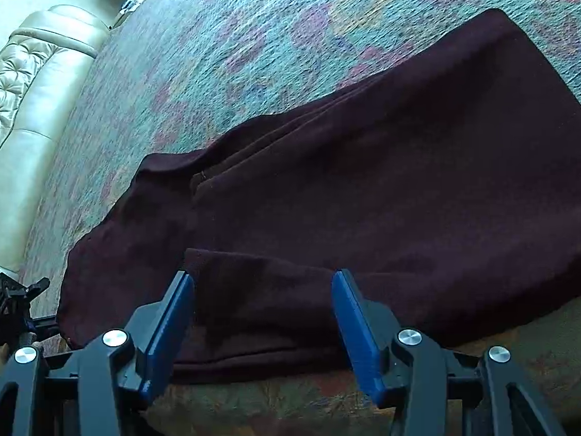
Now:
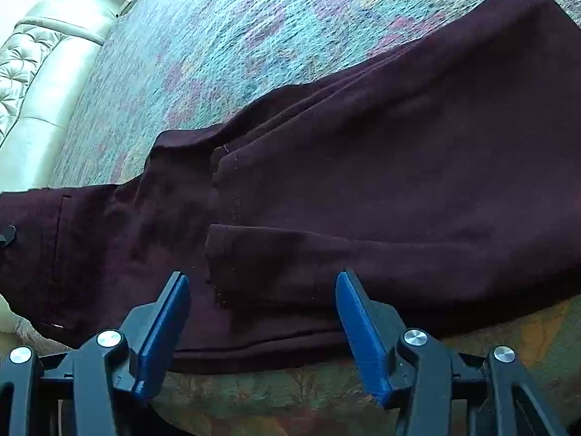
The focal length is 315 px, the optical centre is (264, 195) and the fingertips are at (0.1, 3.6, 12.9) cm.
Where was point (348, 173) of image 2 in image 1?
[308, 204]
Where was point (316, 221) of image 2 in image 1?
[282, 247]
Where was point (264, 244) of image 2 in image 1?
[233, 269]
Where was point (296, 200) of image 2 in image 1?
[264, 227]
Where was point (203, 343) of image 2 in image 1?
[183, 355]
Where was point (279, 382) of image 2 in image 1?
[248, 393]
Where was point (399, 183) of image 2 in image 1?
[354, 216]
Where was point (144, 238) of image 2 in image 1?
[130, 255]
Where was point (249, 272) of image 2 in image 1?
[218, 294]
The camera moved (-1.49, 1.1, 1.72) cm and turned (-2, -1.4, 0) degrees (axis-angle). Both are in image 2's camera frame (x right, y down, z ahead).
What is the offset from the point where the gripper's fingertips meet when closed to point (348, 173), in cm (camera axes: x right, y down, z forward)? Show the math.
In image 1: (308, 204)
Lens distortion: small
Corrected for the turn = (308, 204) rotated by (2, 1.4, 0) degrees = (316, 193)
Parallax in x = 316 - 348 = -32 px
Pixels from centre = 316 - 264 = 52 px
Depth = (focal length · move right - pixels from centre · move ahead) / parallax = (315 · (-1.49) - 52 · 1.72) / (-32) = (-469.35 - 89.44) / (-32) = -558.79 / (-32) = 17.5 cm
Right of the camera = (x - centre x) · depth / focal length = (348 - 264) · 17.5 / 315 = 4.7 cm
Down from the camera = (y - centre y) · depth / focal length = (173 - 195) · 17.5 / 315 = -1.2 cm
From the fingertips = (right, down, depth) - fingertips = (4.7, -1.2, 17.5) - (0.1, 3.6, 12.9) = (4.6, -4.8, 4.6) cm
Between the fingers? no
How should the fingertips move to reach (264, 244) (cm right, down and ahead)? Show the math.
In image 1: (233, 269)
Lens distortion: too large to triangulate
Estimated depth ≈ 16.4 cm
Right of the camera = (x - centre x) · depth / focal length = (264 - 264) · 16.4 / 315 = 0.0 cm
Down from the camera = (y - centre y) · depth / focal length = (244 - 195) · 16.4 / 315 = 2.6 cm
From the fingertips = (right, down, depth) - fingertips = (0.0, 2.6, 16.4) - (0.1, 3.6, 12.9) = (-0.1, -1.0, 3.5) cm
Between the fingers? no
